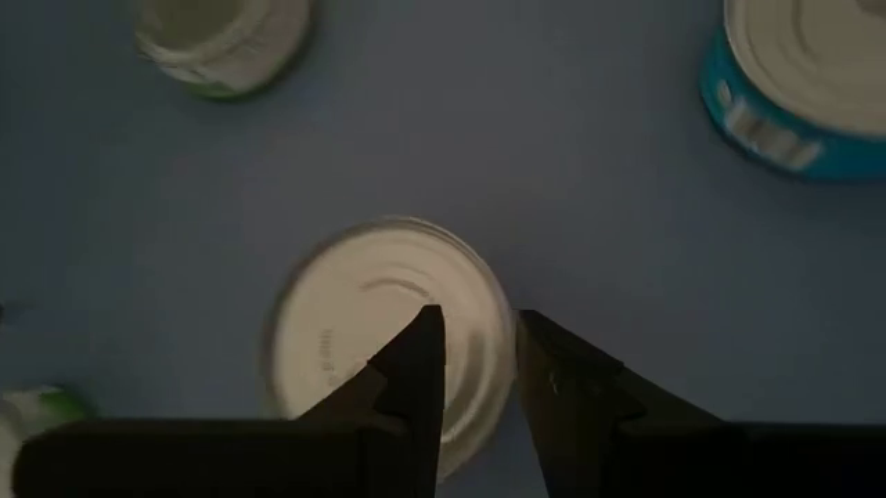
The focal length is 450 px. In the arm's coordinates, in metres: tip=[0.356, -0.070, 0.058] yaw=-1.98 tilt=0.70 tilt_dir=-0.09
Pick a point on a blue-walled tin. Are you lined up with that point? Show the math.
Blue-walled tin: pixel (817, 151)
Where the gripper would land if it went straight down: (503, 343)
Error right in the picture ~ 0.099 m
Error up in the picture ~ 0.056 m
Picture right, in the arm's axes = (cos(yaw), sin(yaw)) = (cos(-1.98), sin(-1.98)) = (-0.398, -0.917)
Picture up, in the arm's axes = (-sin(yaw), cos(yaw)) = (0.917, -0.398)
Move = error right * picture right + error up * picture up = 0.099 * (-0.398, -0.917) + 0.056 * (0.917, -0.398) = (0.012, -0.113) m
Target = tip + move = (0.356, -0.070) + (0.012, -0.113) = (0.368, -0.183) m
Length of the move = sqrt(0.012**2 + (-0.113)**2) = 0.114 m
Lined up (within 0.02 m)? 0.114 >= 0.02, so no
